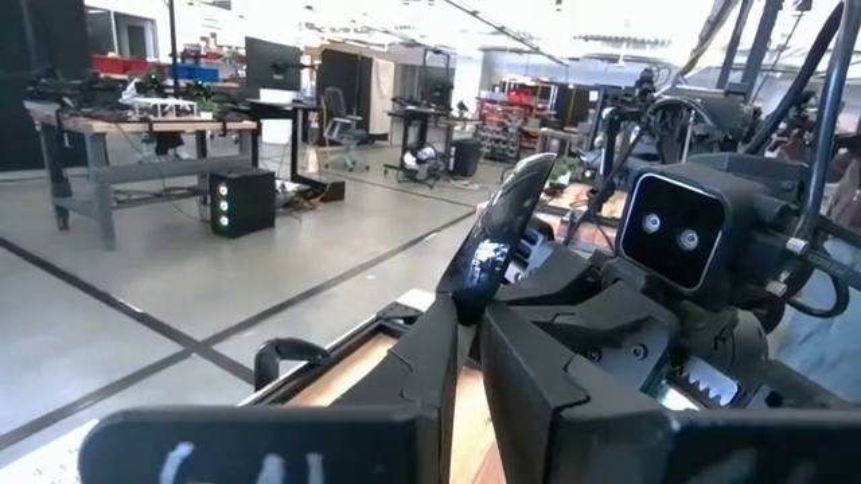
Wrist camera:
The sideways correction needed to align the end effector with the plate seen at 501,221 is 6mm to the right.
